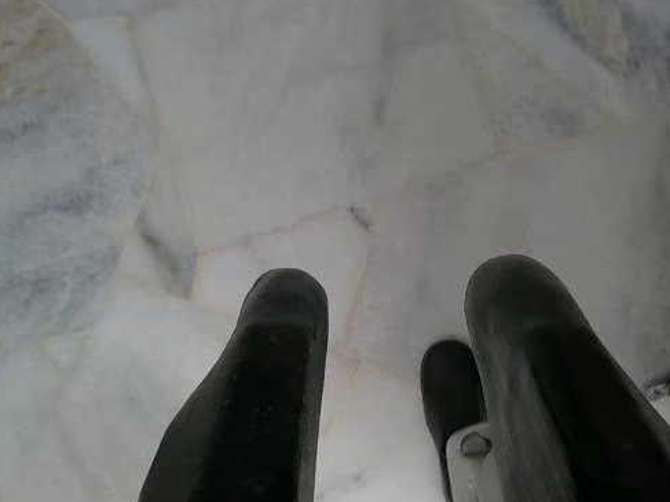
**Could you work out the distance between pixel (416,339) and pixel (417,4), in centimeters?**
approx. 38.7 cm

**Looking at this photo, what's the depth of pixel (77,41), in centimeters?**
approx. 71.4 cm

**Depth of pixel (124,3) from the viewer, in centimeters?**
approx. 70.8 cm

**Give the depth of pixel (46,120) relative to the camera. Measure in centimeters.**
approx. 71.5 cm

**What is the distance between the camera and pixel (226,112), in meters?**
approx. 0.685 m

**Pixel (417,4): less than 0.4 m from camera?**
no

